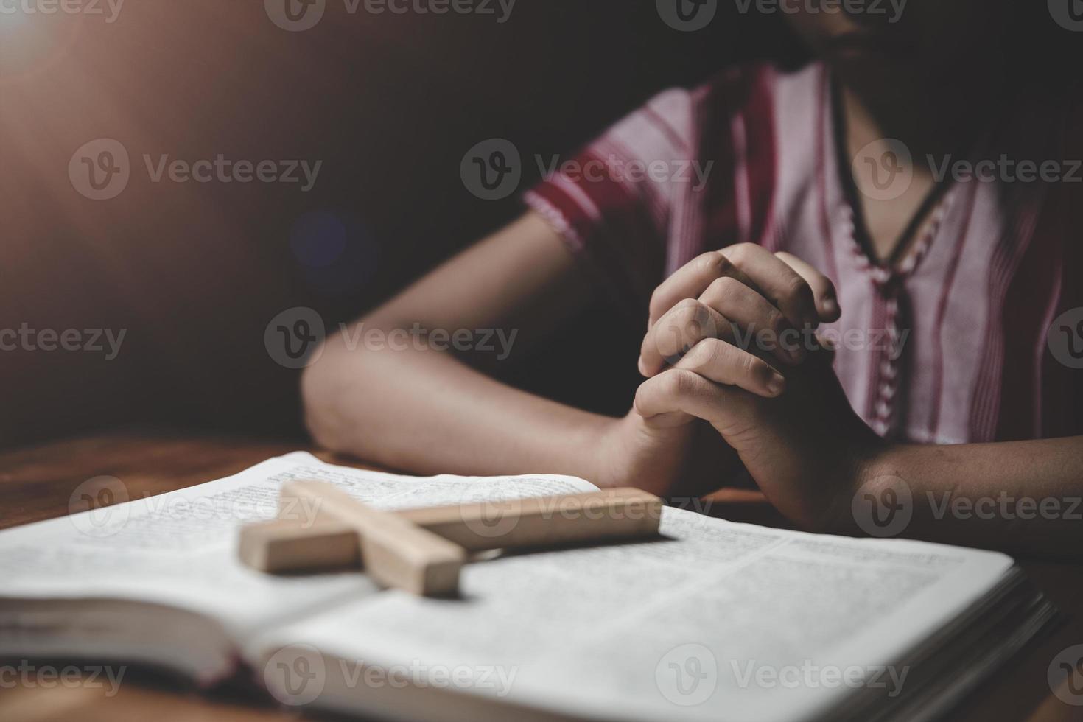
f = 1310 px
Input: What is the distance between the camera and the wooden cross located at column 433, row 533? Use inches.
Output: 15.9 in
